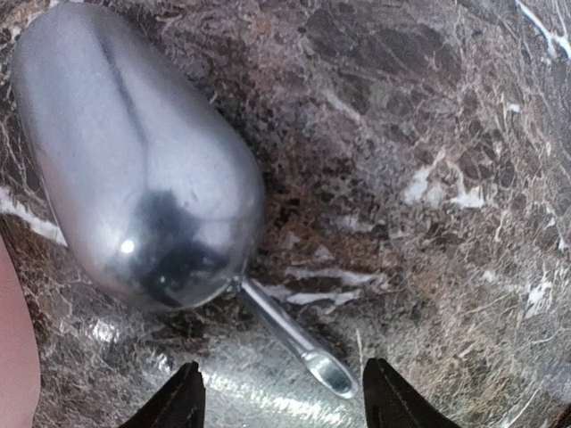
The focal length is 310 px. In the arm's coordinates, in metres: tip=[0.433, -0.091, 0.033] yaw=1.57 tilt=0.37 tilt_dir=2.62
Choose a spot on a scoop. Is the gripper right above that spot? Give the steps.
Scoop: at (153, 186)
Going straight down, the gripper lands at: (277, 354)
Gap right in the picture ≈ -0.032 m
Gap up in the picture ≈ 0.063 m
Picture right, in the arm's axes = (cos(yaw), sin(yaw)) = (cos(1.57), sin(1.57)) = (0.001, 1.000)
Picture up, in the arm's axes = (-sin(yaw), cos(yaw)) = (-1.000, 0.001)
Move = gap right × picture right + gap up × picture up = -0.032 × (0.001, 1.000) + 0.063 × (-1.000, 0.001) = (-0.063, -0.032) m
Goal = tip + move = (0.433, -0.091) + (-0.063, -0.032) = (0.370, -0.123) m
Distance to move = √((-0.063)² + (-0.032)²) = 0.071 m
Lined up (within 0.02 m)? 0.071 ≥ 0.02, so no
